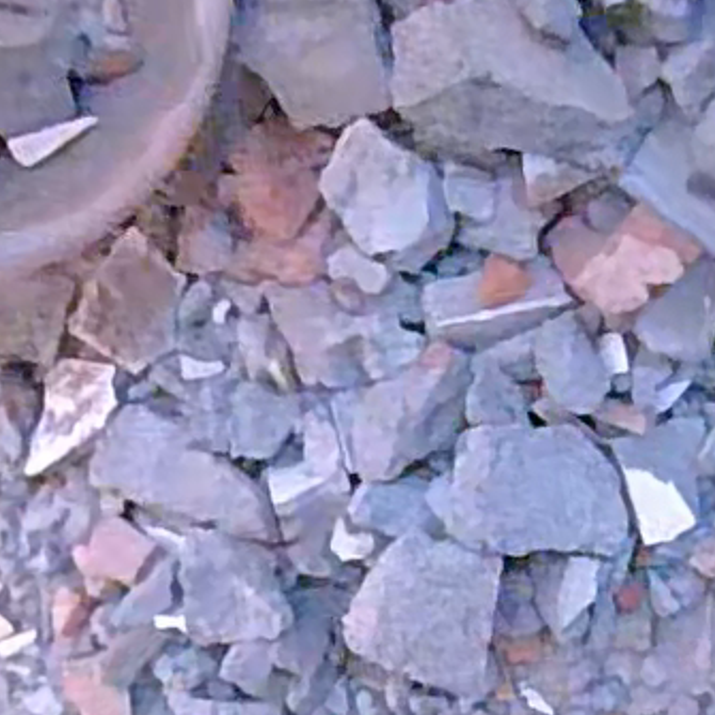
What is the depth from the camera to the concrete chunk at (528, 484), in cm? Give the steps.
Edge pixels: (428, 496), (625, 499)
True span across the view ≈ 7.8 cm
Apparent span = sqrt((625 - 428)^2 + (499 - 496)^2) = 197 px
Focal length ≈ 1190 px
Distance = focal length * true span / apparent span = 1190 * 7.8 / 197 = 47.1 cm
